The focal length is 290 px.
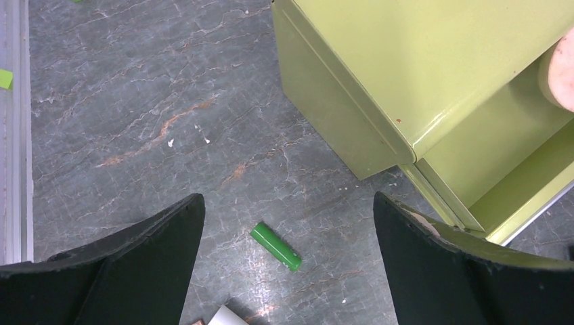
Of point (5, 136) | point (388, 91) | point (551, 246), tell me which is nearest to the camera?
point (388, 91)

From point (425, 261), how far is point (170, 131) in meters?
0.36

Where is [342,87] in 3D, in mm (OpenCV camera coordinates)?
(36, -54, 206)

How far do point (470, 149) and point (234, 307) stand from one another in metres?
0.31

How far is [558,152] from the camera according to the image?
0.837 feet

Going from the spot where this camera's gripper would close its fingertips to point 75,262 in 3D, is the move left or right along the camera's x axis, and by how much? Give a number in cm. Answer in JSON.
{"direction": "left", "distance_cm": 4.7}

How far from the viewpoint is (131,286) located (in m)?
0.08

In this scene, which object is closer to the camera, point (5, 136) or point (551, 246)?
point (551, 246)

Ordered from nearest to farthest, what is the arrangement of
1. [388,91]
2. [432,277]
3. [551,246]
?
[432,277] < [388,91] < [551,246]

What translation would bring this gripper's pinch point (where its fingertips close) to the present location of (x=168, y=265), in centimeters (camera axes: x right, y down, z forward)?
(-4.2, 1.8, -4.6)

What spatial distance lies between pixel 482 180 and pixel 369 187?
0.12 m

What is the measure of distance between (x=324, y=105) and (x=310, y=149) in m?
0.10

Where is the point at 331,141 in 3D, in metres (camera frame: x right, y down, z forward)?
(0.047, -0.026, 0.347)

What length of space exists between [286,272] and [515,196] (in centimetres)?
24.3

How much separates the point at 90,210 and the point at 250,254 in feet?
0.69

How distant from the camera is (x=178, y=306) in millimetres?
114

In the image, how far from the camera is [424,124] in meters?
0.18

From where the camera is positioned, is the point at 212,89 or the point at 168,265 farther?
the point at 212,89

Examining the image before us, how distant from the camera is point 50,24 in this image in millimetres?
405

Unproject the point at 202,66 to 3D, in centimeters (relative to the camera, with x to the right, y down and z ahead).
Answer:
(-11.9, -12.9, 38.9)

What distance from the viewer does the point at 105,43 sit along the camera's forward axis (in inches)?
15.67

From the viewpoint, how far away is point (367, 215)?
35.6 centimetres

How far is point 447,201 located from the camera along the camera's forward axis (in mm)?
241

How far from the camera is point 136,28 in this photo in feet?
1.31

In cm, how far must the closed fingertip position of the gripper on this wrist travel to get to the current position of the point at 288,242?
21.8

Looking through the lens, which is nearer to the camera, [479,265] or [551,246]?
[479,265]

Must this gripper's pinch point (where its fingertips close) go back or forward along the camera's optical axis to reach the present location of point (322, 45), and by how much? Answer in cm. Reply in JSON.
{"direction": "forward", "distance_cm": 3.8}
